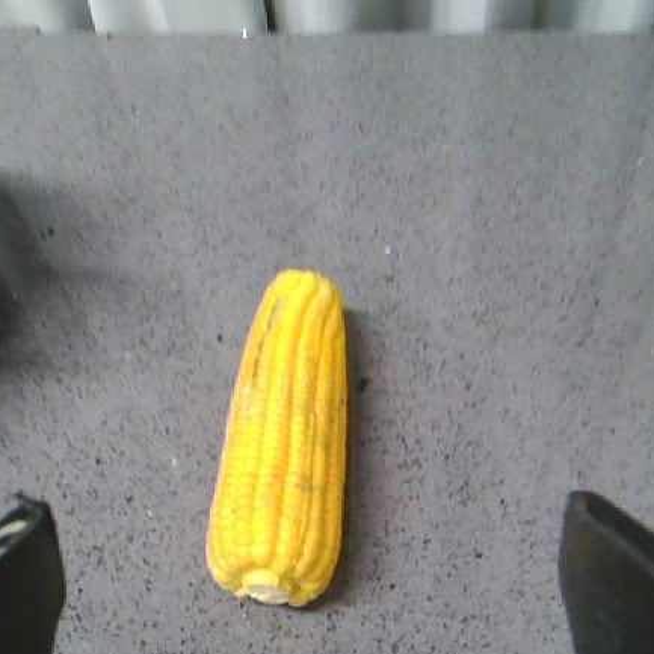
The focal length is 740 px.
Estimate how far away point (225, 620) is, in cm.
28.8
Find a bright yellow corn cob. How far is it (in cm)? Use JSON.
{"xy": [278, 499], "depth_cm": 26.5}
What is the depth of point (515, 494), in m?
0.311
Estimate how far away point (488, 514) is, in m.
0.307
